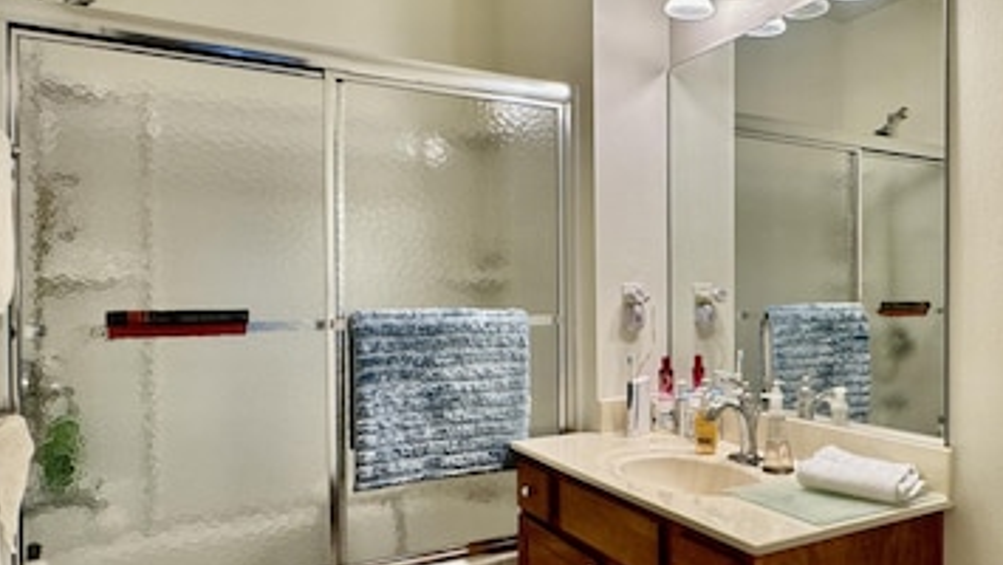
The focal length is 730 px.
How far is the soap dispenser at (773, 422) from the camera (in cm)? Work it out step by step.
Edges: (770, 384), (784, 474)
Real size ≈ 21.9 cm
Size in the image = √((784 - 770)² + (474 - 384)²) = 91 px
Depth = focal length × real size / size in the image = 730 × 21.9 / 91 = 175.7 cm
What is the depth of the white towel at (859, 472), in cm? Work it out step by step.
Edges: (797, 462), (923, 492)
Real size ≈ 25.7 cm
Size in the image = √((923 - 797)² + (492 - 462)²) = 130 px
Depth = focal length × real size / size in the image = 730 × 25.7 / 130 = 144.3 cm
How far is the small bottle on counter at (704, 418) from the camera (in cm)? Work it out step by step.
Edges: (706, 391), (706, 455)
Real size ≈ 16.9 cm
Size in the image = 455 - 391 = 64 px
Depth = focal length × real size / size in the image = 730 × 16.9 / 64 = 192.8 cm
